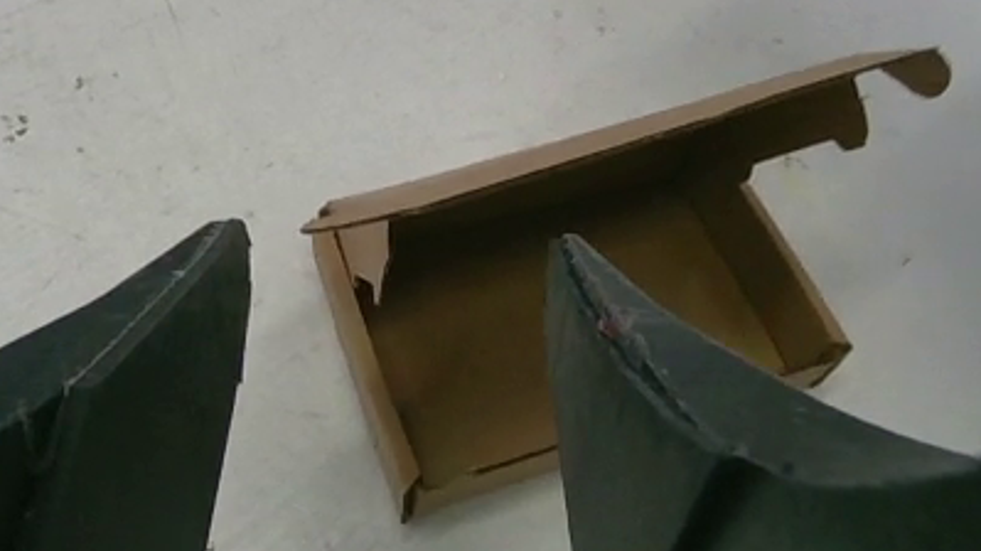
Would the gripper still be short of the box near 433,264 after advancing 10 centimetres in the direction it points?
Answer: no
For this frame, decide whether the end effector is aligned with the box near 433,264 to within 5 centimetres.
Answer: no
